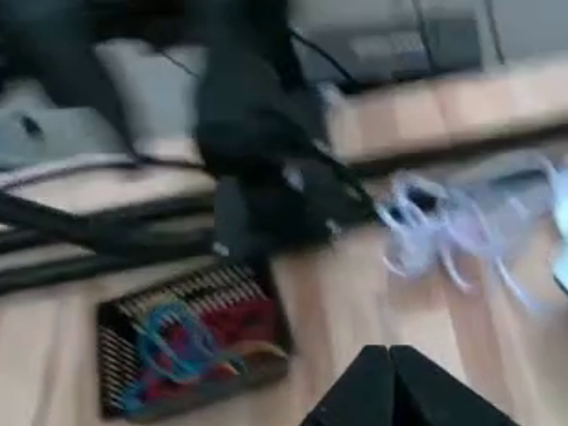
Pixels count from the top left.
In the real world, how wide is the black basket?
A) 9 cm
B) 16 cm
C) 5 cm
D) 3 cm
B) 16 cm
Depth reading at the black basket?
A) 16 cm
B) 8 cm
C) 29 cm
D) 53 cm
D) 53 cm
